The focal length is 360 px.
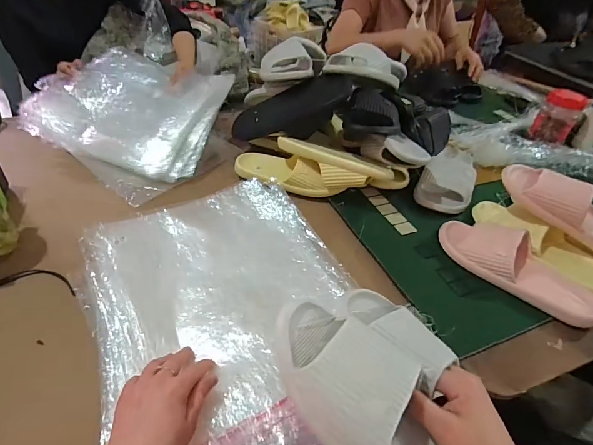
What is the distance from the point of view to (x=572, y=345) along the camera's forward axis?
551mm

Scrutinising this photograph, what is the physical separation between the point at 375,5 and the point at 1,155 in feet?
3.86

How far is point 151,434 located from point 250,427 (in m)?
0.12

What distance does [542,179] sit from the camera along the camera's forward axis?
0.67m

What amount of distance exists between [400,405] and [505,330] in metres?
0.35

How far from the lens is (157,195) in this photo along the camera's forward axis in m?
0.72

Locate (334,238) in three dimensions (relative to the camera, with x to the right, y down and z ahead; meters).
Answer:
(0.069, 0.030, 0.678)

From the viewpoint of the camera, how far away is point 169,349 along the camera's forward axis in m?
0.47

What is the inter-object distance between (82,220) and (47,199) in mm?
111

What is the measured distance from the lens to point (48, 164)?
2.522 ft

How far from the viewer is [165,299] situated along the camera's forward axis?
0.51 meters

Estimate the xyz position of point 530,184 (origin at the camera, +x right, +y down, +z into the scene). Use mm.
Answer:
(422, -69, 679)

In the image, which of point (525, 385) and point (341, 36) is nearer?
point (525, 385)

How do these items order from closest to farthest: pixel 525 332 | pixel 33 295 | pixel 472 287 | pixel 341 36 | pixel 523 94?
pixel 33 295
pixel 525 332
pixel 472 287
pixel 341 36
pixel 523 94

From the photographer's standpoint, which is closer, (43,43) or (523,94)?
(43,43)

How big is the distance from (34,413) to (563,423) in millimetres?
817

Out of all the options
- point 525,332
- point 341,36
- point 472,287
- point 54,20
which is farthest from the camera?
point 341,36

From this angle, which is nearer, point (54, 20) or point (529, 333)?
point (529, 333)

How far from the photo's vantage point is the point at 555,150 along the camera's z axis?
3.089ft

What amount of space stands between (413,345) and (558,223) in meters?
0.45

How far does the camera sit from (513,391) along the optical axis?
49.2 cm

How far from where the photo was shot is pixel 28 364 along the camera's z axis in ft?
1.47

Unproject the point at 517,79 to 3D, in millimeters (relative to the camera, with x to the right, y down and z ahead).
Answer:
(812, -527, 1379)
